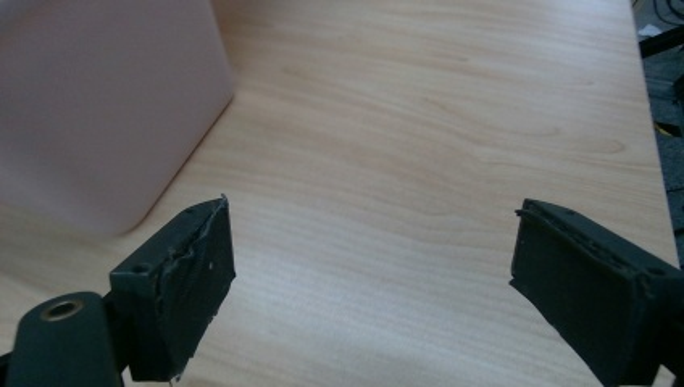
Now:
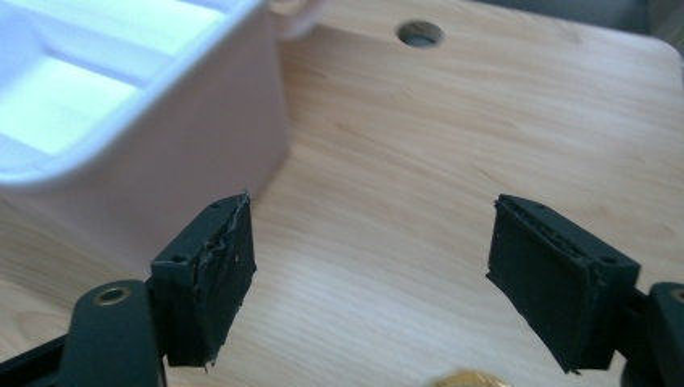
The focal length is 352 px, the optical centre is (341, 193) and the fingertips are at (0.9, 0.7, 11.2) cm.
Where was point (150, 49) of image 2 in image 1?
out of view
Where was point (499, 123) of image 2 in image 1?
[451, 58]
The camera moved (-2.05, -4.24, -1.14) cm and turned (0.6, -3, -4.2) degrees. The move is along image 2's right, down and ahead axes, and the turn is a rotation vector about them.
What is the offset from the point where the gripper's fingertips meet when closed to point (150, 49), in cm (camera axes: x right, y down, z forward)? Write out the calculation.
Same point in image 1: out of view, so can't triangulate
Depth ~ 19.9 cm
Right of the camera = (x - centre x) * depth / focal length = (150 - 341) * 19.9 / 352 = -10.8 cm
Down from the camera = (y - centre y) * depth / focal length = (49 - 193) * 19.9 / 352 = -8.1 cm
From the fingertips = (right, down, depth) - fingertips = (-10.8, -8.1, 19.9) - (0.9, 0.7, 11.2) = (-11.7, -8.8, 8.7) cm
Would the fingertips close on that exact spot? no
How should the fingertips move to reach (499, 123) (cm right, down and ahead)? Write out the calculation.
Same point in image 1: (451, 58)
Lens distortion: small
Corrected for the turn = (451, 58) rotated by (-0.6, 3, 4.2) degrees = (481, 69)
Parallax in y = 69 - 123 = -54 px
Pixels from centre = 69 - 193 = -124 px
Depth = (focal length * move down - pixels from centre * move ahead) / parallax = (352 * (-4.24) - (-124) * (-1.14)) / (-54) = (-1492.48 - 141.36) / (-54) = -1633.84 / (-54) = 30.3 cm
Right of the camera = (x - centre x) * depth / focal length = (499 - 341) * 30.3 / 352 = 13.6 cm
Down from the camera = (y - centre y) * depth / focal length = (123 - 193) * 30.3 / 352 = -6.0 cm
From the fingertips = (right, down, depth) - fingertips = (13.6, -6.0, 30.3) - (0.9, 0.7, 11.2) = (12.7, -6.7, 19.1) cm
Would the fingertips close on that exact spot? no
